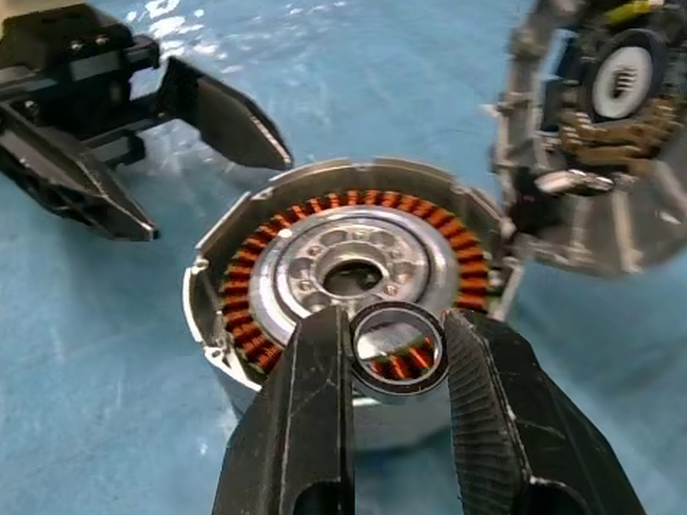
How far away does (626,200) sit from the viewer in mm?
118

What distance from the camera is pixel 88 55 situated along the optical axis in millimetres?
205

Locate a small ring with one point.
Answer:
(401,346)

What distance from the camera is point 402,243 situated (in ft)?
0.54

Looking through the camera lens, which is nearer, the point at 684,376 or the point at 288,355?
the point at 288,355

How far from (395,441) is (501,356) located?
0.09 meters

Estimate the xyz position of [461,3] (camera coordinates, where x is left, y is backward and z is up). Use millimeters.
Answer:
(-79, -379, 169)

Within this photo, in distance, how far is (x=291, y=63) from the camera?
0.34 m

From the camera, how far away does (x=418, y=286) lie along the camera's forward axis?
0.498 feet

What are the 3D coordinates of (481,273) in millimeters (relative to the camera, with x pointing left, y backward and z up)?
(-37, -154, -4)

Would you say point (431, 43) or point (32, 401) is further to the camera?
point (431, 43)

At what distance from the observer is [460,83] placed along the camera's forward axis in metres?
0.30

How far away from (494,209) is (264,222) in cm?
7.0

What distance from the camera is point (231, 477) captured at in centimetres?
6.6

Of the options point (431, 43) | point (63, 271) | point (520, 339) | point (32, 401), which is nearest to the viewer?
point (520, 339)

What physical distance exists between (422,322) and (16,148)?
0.506 ft

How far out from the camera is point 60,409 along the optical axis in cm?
18.1
